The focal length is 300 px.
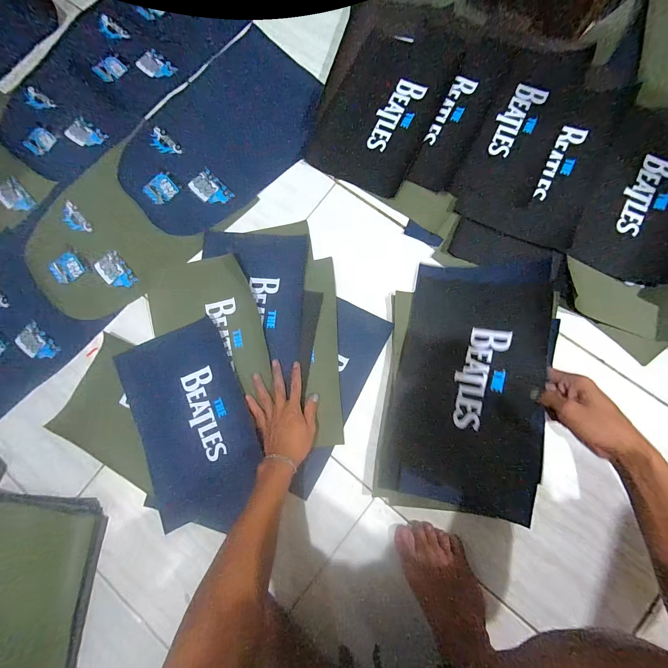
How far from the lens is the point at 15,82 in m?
0.71

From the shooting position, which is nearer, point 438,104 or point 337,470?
point 337,470

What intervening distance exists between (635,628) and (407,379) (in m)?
0.47

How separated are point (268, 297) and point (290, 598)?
1.656 feet

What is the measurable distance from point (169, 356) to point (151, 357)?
0.03 meters

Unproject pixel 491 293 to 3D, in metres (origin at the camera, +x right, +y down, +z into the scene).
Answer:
(0.257, -0.065, 0.495)

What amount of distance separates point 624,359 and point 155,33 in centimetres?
115.0

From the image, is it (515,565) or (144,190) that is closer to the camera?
(515,565)

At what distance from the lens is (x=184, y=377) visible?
54.8cm

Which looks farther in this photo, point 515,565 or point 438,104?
point 438,104

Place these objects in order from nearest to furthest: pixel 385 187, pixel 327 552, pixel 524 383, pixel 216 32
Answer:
pixel 524 383
pixel 327 552
pixel 385 187
pixel 216 32

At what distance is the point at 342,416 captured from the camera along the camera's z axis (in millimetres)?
519

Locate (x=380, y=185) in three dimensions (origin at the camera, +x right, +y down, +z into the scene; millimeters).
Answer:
(90, -284, 581)

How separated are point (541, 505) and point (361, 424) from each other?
31.0 cm

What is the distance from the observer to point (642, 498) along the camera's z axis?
12.67 inches

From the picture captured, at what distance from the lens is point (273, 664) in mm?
455

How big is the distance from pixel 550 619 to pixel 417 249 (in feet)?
2.00

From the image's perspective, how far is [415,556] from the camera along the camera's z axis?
1.528 ft

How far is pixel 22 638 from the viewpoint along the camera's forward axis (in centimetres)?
57.1

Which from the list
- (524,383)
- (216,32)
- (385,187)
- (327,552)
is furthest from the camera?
(216,32)

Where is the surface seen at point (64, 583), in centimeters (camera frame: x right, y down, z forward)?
(-48.2, 44.6, 54.2)

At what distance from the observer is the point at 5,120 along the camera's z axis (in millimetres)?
702

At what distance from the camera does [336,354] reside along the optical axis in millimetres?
535
